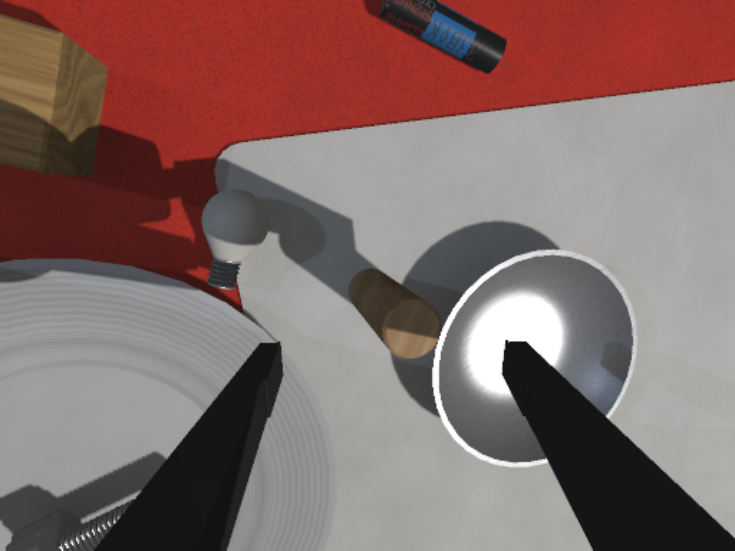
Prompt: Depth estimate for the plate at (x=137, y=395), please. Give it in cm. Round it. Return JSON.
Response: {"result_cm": 23}

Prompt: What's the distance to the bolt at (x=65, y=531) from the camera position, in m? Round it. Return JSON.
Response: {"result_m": 0.22}

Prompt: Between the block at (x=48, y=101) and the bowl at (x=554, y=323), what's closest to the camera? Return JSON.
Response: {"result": "block"}

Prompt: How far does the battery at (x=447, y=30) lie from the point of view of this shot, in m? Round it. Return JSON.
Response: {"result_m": 0.22}

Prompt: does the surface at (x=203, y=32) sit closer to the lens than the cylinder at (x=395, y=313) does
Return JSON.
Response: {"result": false}

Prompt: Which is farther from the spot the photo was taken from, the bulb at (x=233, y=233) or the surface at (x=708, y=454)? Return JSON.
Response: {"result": "surface at (x=708, y=454)"}

